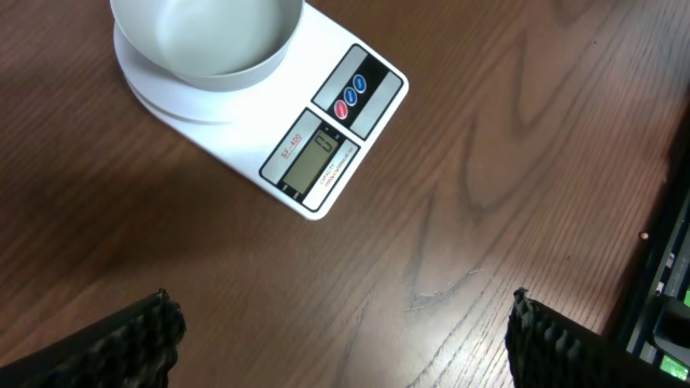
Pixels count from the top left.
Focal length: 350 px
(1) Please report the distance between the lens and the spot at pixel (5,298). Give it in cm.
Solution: Approximately 24.9cm
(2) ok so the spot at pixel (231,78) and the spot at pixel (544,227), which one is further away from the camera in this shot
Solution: The spot at pixel (544,227)
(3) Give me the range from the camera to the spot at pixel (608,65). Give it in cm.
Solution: Approximately 36.4cm
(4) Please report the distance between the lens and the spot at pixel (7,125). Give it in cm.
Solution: Approximately 26.9cm
